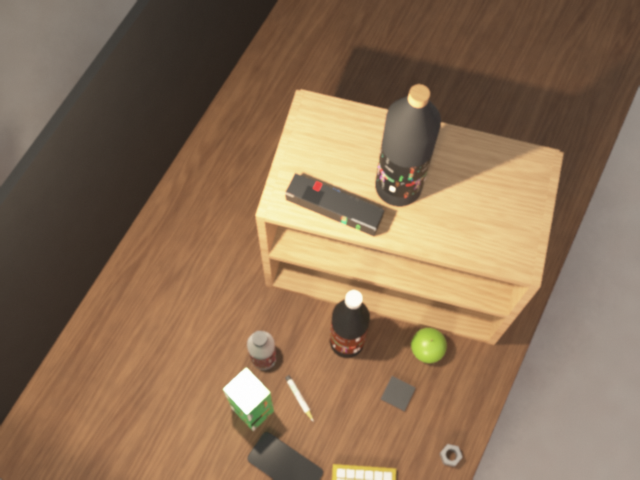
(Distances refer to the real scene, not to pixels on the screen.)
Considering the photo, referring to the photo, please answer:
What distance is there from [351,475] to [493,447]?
1095mm

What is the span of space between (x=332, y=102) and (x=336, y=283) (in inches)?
17.41

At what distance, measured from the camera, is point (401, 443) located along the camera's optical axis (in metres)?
1.721

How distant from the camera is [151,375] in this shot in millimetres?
1769

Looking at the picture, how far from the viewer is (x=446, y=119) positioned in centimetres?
201.8

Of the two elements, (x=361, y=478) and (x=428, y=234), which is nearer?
(x=428, y=234)

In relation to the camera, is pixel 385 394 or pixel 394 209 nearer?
pixel 394 209

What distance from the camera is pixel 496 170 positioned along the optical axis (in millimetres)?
1530

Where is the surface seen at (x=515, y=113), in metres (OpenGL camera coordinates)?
(0.481, 0.311, -2.027)

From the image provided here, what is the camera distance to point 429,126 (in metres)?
1.271

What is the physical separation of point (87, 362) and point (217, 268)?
1.136ft

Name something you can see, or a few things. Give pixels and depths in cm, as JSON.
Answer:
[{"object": "phone", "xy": [282, 460], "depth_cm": 169.7}, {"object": "nut", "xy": [455, 451], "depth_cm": 170.3}]

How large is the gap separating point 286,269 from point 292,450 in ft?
1.300

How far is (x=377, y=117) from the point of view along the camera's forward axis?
1.570 m

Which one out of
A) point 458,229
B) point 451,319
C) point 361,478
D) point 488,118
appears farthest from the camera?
point 488,118

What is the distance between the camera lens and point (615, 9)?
2.150 m

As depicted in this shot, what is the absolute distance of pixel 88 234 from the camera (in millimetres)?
1709

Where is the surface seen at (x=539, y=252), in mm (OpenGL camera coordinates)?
(391, -22, -1469)
